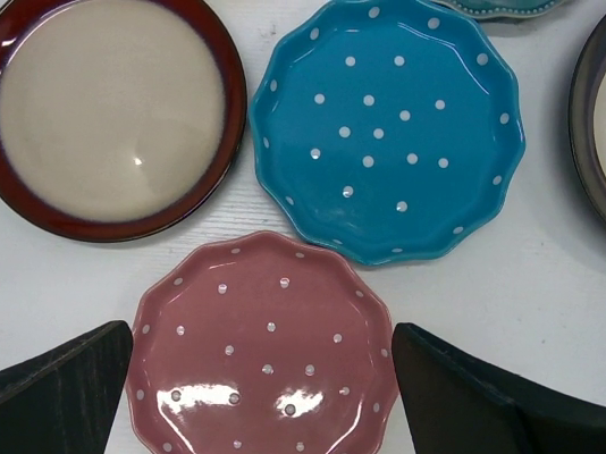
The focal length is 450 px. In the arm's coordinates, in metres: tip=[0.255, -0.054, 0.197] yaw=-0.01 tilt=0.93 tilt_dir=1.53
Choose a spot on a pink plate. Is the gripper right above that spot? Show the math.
Pink plate: at (261, 385)
Going straight down, the gripper lands at: (262, 312)
Gap right in the picture ≈ 0.000 m
Gap up in the picture ≈ -0.054 m
Picture right, in the arm's axes = (cos(yaw), sin(yaw)) = (cos(-0.01), sin(-0.01)) = (1.000, -0.010)
Picture up, in the arm's axes = (-sin(yaw), cos(yaw)) = (0.010, 1.000)
Move = gap right · picture right + gap up · picture up = 0.000 · (1.000, -0.010) + (-0.054) · (0.010, 1.000) = (-0.001, -0.054) m
Goal = tip + move = (0.255, -0.054) + (-0.001, -0.054) = (0.254, -0.108) m
Distance to move = √((-0.001)² + (-0.054)²) = 0.054 m
Lined up (within 0.02 m)? 0.054 ≥ 0.02, so no
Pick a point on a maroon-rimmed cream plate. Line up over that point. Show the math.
Maroon-rimmed cream plate: at (18, 16)
Going straight down, the gripper lands at: (262, 312)
Gap right in the picture ≈ -0.178 m
Gap up in the picture ≈ 0.215 m
Picture right, in the arm's axes = (cos(yaw), sin(yaw)) = (cos(-0.01), sin(-0.01)) = (1.000, -0.010)
Picture up, in the arm's axes = (-sin(yaw), cos(yaw)) = (0.010, 1.000)
Move = gap right · picture right + gap up · picture up = -0.178 · (1.000, -0.010) + 0.215 · (0.010, 1.000) = (-0.176, 0.217) m
Goal = tip + move = (0.255, -0.054) + (-0.176, 0.217) = (0.079, 0.163) m
Distance to move = √((-0.176)² + 0.217²) = 0.279 m
Lined up before moving (within 0.02 m)? 0.279 ≥ 0.02, so no
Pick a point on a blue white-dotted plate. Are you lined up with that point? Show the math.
Blue white-dotted plate: at (389, 136)
Going straight down, the gripper lands at: (262, 312)
Gap right in the picture ≈ 0.094 m
Gap up in the picture ≈ 0.131 m
Picture right, in the arm's axes = (cos(yaw), sin(yaw)) = (cos(-0.01), sin(-0.01)) = (1.000, -0.010)
Picture up, in the arm's axes = (-sin(yaw), cos(yaw)) = (0.010, 1.000)
Move = gap right · picture right + gap up · picture up = 0.094 · (1.000, -0.010) + 0.131 · (0.010, 1.000) = (0.095, 0.130) m
Goal = tip + move = (0.255, -0.054) + (0.095, 0.130) = (0.350, 0.076) m
Distance to move = √(0.095² + 0.130²) = 0.161 m
Lined up (within 0.02 m)? 0.161 ≥ 0.02, so no
